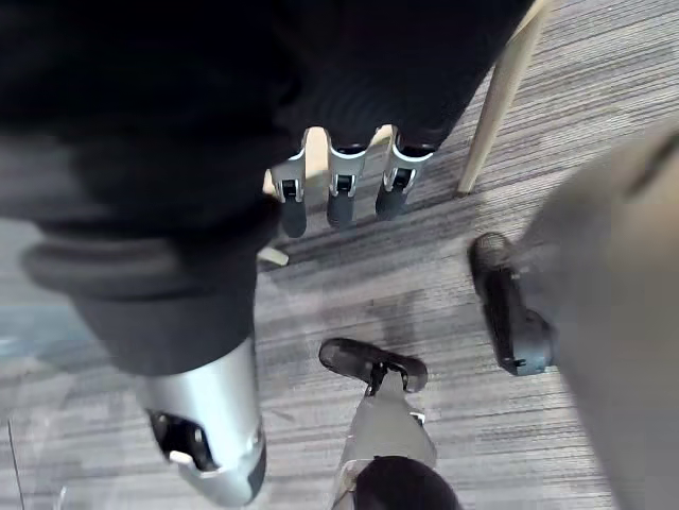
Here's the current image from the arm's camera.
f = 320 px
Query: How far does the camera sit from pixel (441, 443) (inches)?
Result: 21.7 in
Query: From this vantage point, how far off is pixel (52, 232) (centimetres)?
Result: 4.4 cm
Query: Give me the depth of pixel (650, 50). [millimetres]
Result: 497 mm
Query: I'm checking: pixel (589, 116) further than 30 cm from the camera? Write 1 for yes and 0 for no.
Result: 1
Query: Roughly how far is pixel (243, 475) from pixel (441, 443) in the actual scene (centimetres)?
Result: 55.2 cm
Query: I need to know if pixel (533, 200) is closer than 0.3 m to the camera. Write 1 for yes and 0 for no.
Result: 0
